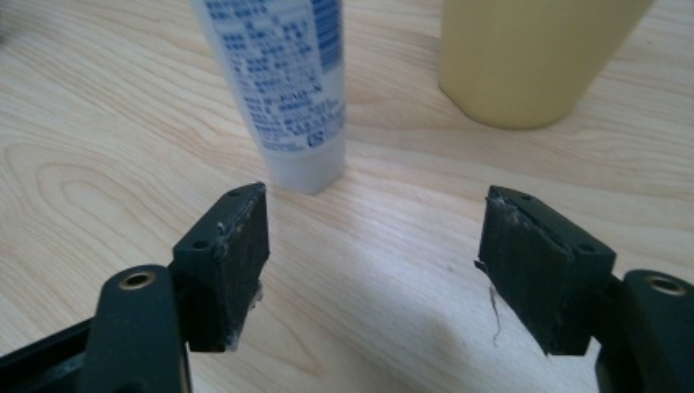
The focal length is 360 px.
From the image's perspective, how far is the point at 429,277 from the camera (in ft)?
0.44

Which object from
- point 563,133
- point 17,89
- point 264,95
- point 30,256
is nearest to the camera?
point 264,95

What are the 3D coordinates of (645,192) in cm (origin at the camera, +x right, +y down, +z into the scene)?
(12.9, -0.2, 15.1)

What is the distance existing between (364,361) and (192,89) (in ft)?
0.58

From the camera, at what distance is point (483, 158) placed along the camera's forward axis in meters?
0.17

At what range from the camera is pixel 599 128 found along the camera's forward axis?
17.3 cm

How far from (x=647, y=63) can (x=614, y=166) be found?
0.09 metres

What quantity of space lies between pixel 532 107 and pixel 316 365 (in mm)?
143

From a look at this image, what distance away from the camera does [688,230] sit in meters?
0.14

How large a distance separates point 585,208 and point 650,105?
3.28 inches

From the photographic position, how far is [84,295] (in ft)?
0.45

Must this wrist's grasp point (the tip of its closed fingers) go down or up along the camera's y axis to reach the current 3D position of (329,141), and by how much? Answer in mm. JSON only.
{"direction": "up", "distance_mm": 30}

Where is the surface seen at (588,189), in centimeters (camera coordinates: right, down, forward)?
(10.6, -0.4, 15.3)

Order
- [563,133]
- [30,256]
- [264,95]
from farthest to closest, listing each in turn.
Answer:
[563,133], [30,256], [264,95]

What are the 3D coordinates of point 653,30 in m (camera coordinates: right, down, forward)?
(0.191, -0.104, 0.219)

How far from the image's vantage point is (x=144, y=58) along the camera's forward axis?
232 mm

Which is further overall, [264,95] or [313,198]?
[313,198]

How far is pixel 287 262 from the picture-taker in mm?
141

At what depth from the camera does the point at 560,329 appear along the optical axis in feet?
0.23

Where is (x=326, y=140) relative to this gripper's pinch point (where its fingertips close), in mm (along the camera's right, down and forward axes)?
(-16, -30, 23)

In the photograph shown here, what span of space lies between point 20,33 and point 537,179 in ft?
1.18

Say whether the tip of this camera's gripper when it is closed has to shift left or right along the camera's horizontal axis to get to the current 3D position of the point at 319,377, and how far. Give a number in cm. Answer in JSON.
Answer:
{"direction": "left", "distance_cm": 1.7}

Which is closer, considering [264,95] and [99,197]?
[264,95]

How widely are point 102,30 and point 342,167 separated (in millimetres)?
229

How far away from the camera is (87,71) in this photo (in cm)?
22.8

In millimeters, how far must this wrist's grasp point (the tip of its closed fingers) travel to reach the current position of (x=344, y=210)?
43
